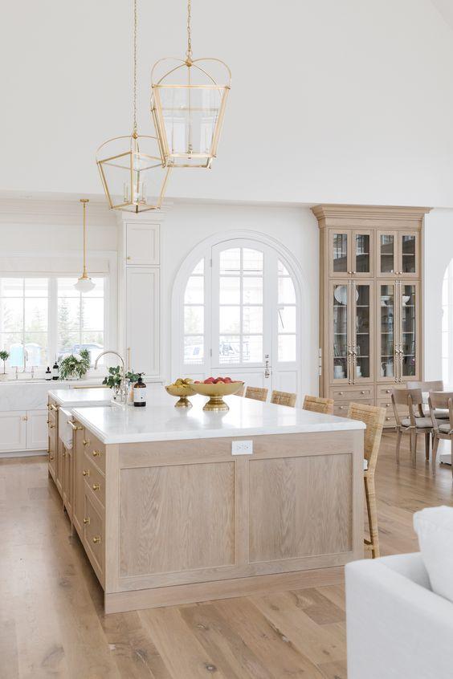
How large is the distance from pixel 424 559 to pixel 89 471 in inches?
98.2

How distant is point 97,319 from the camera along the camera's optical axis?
8.71 meters

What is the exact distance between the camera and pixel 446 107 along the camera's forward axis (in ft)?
28.7

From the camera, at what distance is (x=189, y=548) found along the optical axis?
11.3 ft

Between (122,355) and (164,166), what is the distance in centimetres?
477

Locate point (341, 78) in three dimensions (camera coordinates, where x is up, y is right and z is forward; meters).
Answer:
(3.17, 1.40, 8.36)

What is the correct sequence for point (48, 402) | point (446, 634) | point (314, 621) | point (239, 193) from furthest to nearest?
point (239, 193) → point (48, 402) → point (314, 621) → point (446, 634)

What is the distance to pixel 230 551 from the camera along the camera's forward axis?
352 centimetres

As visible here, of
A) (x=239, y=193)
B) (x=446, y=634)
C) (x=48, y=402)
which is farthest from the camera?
(x=239, y=193)

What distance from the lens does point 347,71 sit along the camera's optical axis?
8.38 metres

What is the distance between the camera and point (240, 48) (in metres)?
7.98

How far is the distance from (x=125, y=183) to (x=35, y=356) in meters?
4.63

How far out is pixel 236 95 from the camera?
8.00 meters

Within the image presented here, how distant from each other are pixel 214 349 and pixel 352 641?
6.66m

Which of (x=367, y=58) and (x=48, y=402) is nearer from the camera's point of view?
(x=48, y=402)

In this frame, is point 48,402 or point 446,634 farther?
point 48,402

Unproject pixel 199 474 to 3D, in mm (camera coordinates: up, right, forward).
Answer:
(-686, -136, 3490)

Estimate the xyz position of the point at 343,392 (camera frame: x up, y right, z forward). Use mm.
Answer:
(-679, 1486, 8758)

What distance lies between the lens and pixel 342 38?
8367 millimetres

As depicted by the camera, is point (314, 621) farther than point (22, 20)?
No

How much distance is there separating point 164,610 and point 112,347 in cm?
561

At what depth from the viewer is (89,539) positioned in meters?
3.90

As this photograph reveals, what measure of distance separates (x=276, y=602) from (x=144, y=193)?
2.48 m
